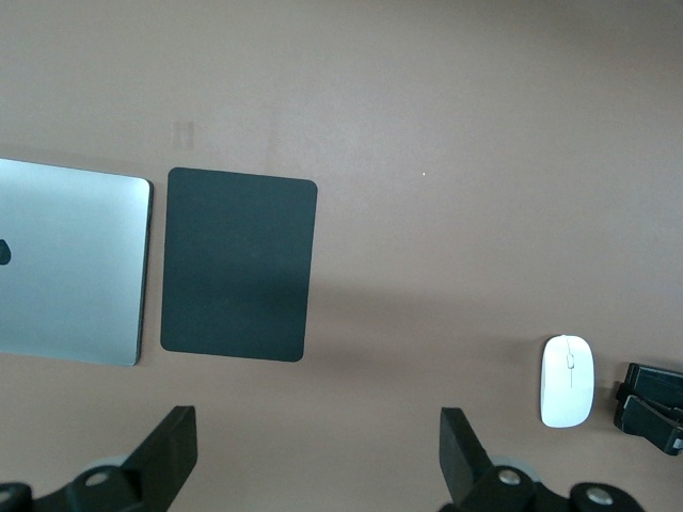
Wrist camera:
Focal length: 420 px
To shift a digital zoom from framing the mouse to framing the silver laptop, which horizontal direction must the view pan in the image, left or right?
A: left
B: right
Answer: A
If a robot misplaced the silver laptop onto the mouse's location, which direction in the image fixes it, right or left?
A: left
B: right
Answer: A
